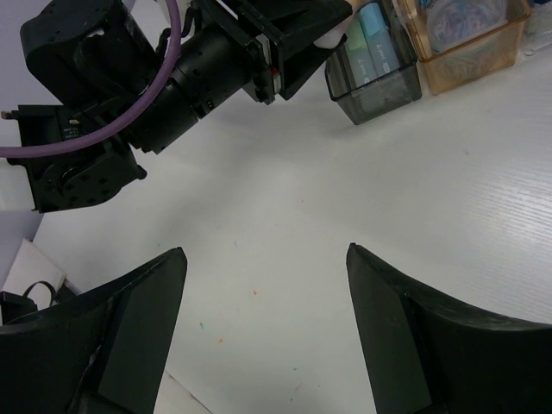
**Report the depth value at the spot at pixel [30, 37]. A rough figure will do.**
Estimated at 20 cm.

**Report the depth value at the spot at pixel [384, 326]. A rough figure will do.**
Estimated at 10 cm.

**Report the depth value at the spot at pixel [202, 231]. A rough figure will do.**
Estimated at 45 cm.

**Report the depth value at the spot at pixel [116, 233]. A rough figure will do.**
Estimated at 54 cm.

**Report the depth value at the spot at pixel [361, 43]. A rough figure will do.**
Estimated at 37 cm.

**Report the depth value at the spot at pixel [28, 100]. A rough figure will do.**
Estimated at 61 cm.

